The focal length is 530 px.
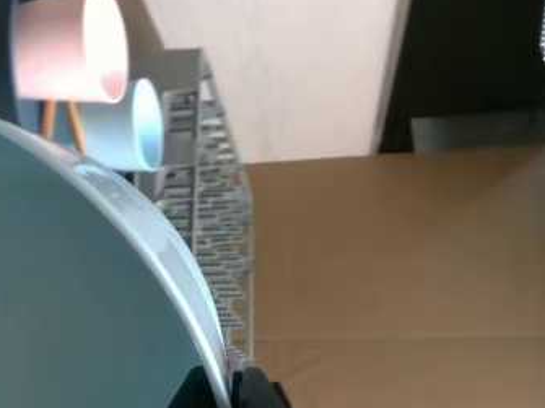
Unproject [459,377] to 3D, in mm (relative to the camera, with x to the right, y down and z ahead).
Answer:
(366, 344, 1079)

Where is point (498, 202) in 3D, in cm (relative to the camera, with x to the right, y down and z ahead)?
(48.2, -0.3, 118.6)

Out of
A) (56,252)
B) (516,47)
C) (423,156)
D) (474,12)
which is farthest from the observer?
(423,156)

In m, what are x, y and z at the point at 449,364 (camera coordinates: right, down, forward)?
(0.350, 0.322, 1.088)

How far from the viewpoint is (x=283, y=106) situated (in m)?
1.032

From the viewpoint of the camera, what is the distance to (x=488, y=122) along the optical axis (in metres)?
1.191

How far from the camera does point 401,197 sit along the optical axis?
1208mm

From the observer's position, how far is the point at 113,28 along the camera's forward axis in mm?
363

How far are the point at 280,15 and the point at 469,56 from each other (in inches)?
13.92

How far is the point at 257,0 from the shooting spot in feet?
2.473

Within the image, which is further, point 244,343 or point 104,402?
point 244,343

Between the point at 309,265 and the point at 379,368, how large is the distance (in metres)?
0.253

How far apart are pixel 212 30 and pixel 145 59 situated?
21.0 cm

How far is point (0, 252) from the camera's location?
0.116 metres

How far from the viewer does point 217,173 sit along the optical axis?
78.1cm

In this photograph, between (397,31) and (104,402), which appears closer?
(104,402)

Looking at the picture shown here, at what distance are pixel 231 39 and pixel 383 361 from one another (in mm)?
701

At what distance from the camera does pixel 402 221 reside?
119.0 centimetres

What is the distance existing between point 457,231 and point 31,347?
114.2cm

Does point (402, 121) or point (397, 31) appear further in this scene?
point (402, 121)

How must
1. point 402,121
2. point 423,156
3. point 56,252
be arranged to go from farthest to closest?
point 423,156 > point 402,121 > point 56,252

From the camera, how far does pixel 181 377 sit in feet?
0.375

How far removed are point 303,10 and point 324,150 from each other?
0.476 m
